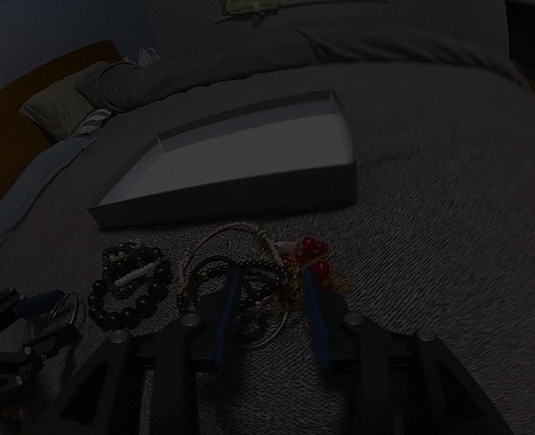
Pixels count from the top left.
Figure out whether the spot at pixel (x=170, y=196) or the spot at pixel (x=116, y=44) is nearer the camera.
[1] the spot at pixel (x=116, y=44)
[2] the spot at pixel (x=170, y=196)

[2] the spot at pixel (x=170, y=196)

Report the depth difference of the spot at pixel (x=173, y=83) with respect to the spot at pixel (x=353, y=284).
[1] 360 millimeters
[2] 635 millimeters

[2] 635 millimeters

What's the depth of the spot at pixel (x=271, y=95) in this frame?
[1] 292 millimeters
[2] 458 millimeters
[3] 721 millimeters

[2] 458 millimeters

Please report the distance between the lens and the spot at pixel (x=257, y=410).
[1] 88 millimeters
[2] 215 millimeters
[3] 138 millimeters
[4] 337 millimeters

[1] 88 millimeters

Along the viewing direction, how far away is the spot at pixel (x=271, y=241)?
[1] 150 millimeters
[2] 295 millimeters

[1] 150 millimeters

